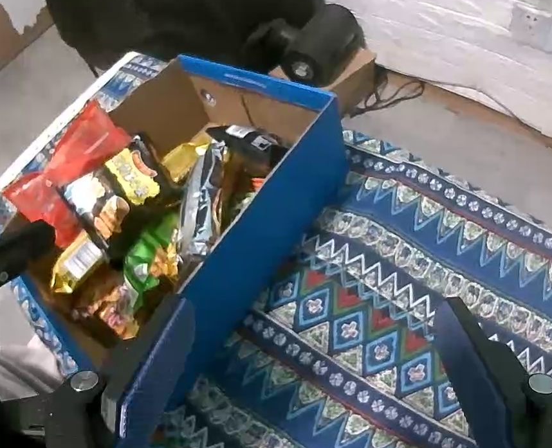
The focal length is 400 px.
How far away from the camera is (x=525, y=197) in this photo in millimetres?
744

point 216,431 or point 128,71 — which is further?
point 128,71

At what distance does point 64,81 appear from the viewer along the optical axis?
1533 millimetres

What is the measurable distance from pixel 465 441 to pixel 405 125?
0.80 metres

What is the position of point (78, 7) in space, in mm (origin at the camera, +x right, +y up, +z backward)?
(-422, 436, -657)

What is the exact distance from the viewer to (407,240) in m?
0.35

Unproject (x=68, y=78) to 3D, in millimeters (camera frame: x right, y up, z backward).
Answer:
(-957, 640, -1537)

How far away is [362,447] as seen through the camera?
11.07 inches

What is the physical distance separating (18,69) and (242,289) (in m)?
2.27

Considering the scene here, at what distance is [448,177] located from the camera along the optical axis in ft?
1.20

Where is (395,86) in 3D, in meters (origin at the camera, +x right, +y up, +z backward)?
(0.318, 0.371, -0.989)

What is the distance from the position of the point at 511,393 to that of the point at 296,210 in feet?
0.96

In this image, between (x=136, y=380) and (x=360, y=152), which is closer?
(x=136, y=380)

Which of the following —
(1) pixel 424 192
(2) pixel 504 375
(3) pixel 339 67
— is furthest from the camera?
(3) pixel 339 67

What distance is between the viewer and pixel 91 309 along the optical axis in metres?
0.34

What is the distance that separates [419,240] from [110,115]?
35.2cm

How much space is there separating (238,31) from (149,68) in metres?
0.30

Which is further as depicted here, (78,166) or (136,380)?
(78,166)

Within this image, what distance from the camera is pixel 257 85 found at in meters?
0.38

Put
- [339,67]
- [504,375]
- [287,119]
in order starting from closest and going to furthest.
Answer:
[504,375] < [287,119] < [339,67]

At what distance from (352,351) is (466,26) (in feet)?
2.49

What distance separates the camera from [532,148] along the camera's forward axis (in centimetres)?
79.3

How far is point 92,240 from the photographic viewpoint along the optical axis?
1.082ft
